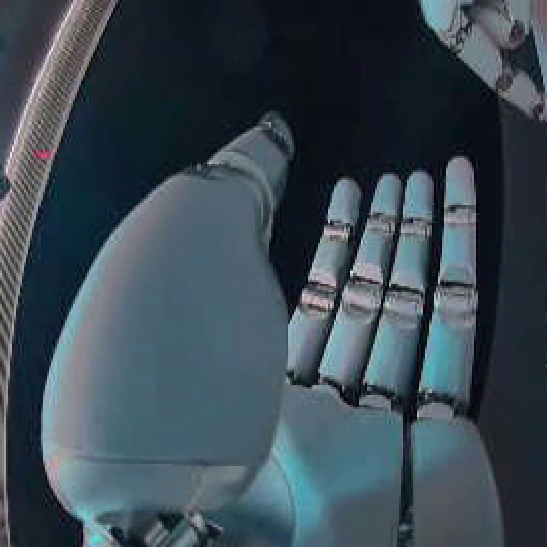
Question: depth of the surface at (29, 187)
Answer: about 94.2 centimeters

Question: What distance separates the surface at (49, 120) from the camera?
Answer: about 97.0 centimeters

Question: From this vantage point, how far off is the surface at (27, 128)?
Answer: about 89.9 centimeters

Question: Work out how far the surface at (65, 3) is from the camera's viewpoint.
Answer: about 90.7 centimeters

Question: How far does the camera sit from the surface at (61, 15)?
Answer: about 90.8 centimeters

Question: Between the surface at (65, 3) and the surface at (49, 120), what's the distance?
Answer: about 58.0 centimeters

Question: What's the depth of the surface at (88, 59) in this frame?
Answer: about 105.1 centimeters

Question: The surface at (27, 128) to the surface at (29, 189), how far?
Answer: about 24.3 centimeters

